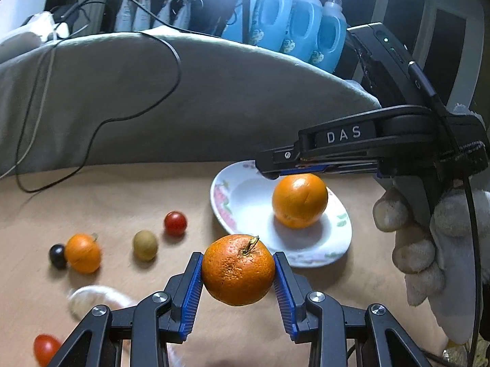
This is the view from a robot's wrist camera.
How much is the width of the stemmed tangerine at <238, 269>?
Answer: 3.8cm
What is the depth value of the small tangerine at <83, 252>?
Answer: 13.3cm
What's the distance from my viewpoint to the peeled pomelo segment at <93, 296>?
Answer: 11.6cm
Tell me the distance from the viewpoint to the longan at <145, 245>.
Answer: 16.8cm
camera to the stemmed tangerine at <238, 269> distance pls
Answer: 9.6cm
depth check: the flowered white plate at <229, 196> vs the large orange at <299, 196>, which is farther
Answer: the flowered white plate
